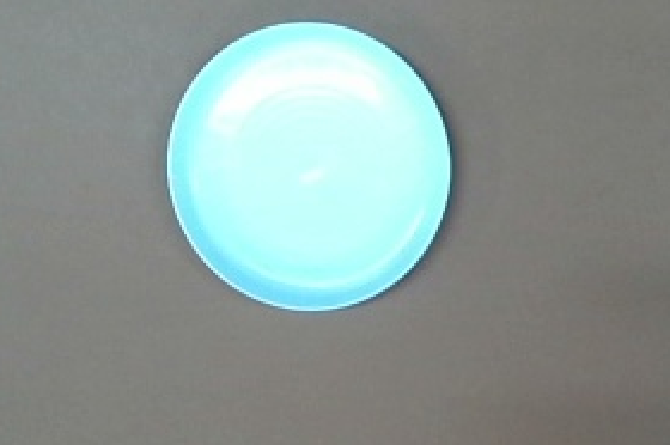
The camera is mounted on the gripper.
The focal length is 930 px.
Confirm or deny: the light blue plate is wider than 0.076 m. Yes
